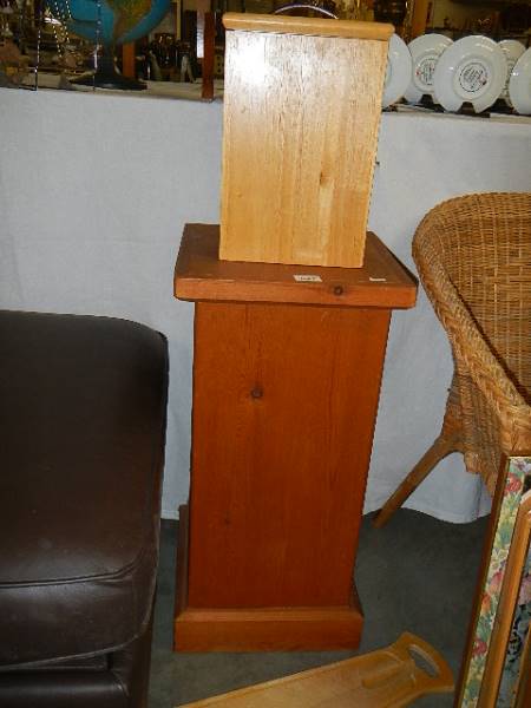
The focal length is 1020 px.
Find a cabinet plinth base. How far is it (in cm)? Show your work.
Position in the image: (259, 621)
Edges: (176, 607), (360, 637)
Size in the image = sqrt((360 - 176)^2 + (637 - 607)^2) = 186 px
Real size: about 38.3 cm
Depth = focal length * real size / size in the image = 1020 * 38.3 / 186 = 210.0 cm
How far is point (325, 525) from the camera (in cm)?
202.5
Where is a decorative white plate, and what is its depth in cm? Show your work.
Position in the image: (470, 73)
Edges: (440, 104), (497, 45)
Size in the image = sqrt((497 - 440)^2 + (104 - 45)^2) = 82 px
Real size: about 17.5 cm
Depth = focal length * real size / size in the image = 1020 * 17.5 / 82 = 217.7 cm
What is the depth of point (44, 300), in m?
2.226
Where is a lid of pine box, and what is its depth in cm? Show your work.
Position in the image: (289, 279)
Edges: (176, 267), (414, 288)
Size in the image = sqrt((414 - 176)^2 + (288 - 267)^2) = 239 px
Real size: about 42.1 cm
Depth = focal length * real size / size in the image = 1020 * 42.1 / 239 = 179.7 cm
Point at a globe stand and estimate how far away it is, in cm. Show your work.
Position in the image: (109, 74)
Edges: (73, 79), (146, 85)
Size in the image = sqrt((146 - 73)^2 + (85 - 79)^2) = 73 px
Real size: about 16.0 cm
Depth = focal length * real size / size in the image = 1020 * 16.0 / 73 = 223.6 cm
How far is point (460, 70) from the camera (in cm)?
218.1
